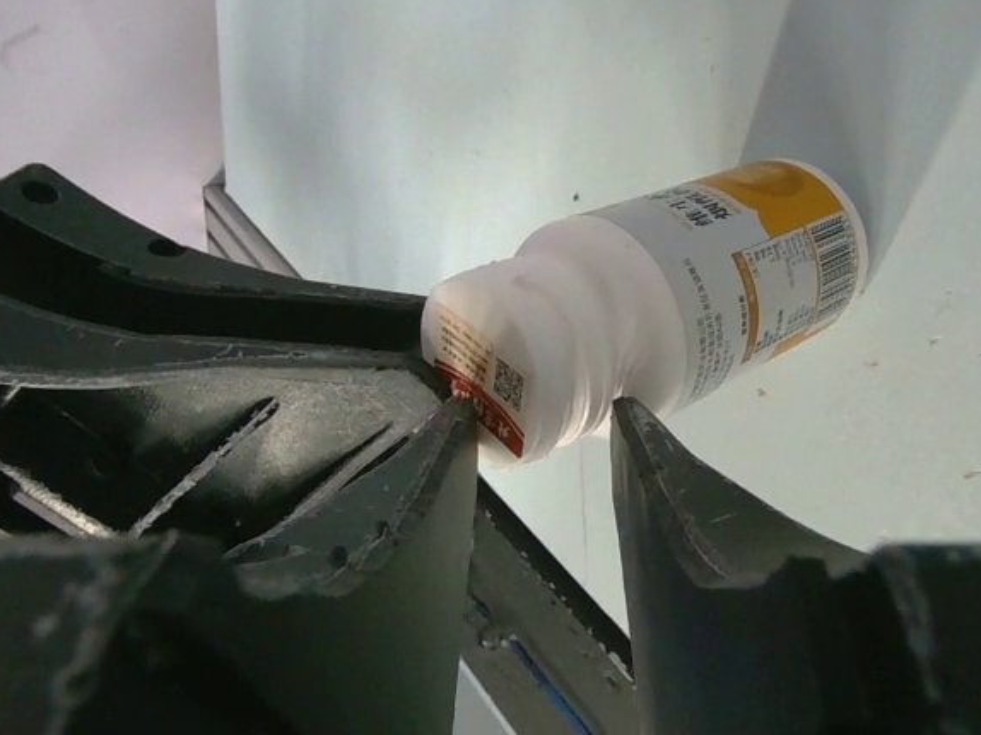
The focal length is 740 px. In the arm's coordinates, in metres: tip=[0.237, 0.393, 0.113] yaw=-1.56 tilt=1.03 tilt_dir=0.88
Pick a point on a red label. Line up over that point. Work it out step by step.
Red label: pixel (498, 419)
Spot straight below the gripper: (545, 412)
Error right in the image ≈ 0.002 m
Error up in the image ≈ 0.002 m
Image right, in the arm's axes = (cos(yaw), sin(yaw)) = (cos(-1.56), sin(-1.56)) = (0.011, -1.000)
Image up, in the arm's axes = (-sin(yaw), cos(yaw)) = (1.000, 0.011)
Move = error right × image right + error up × image up = 0.002 × (0.011, -1.000) + 0.002 × (1.000, 0.011) = (0.002, -0.002) m
New position = tip + move = (0.237, 0.393) + (0.002, -0.002) = (0.239, 0.391) m
Length of the move = √(0.002² + (-0.002)²) = 0.003 m
Lined up before moving (within 0.02 m)? 0.003 < 0.02, so yes
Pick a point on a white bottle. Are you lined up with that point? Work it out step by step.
White bottle: pixel (665, 289)
Spot straight below the gripper: (545, 412)
Error right in the image ≈ 0.011 m
Error up in the image ≈ 0.024 m
Image right, in the arm's axes = (cos(yaw), sin(yaw)) = (cos(-1.56), sin(-1.56)) = (0.011, -1.000)
Image up, in the arm's axes = (-sin(yaw), cos(yaw)) = (1.000, 0.011)
Move = error right × image right + error up × image up = 0.011 × (0.011, -1.000) + 0.024 × (1.000, 0.011) = (0.024, -0.011) m
New position = tip + move = (0.237, 0.393) + (0.024, -0.011) = (0.261, 0.382) m
Length of the move = √(0.024² + (-0.011)²) = 0.026 m
Lined up (within 0.02 m)? 0.026 ≥ 0.02, so no
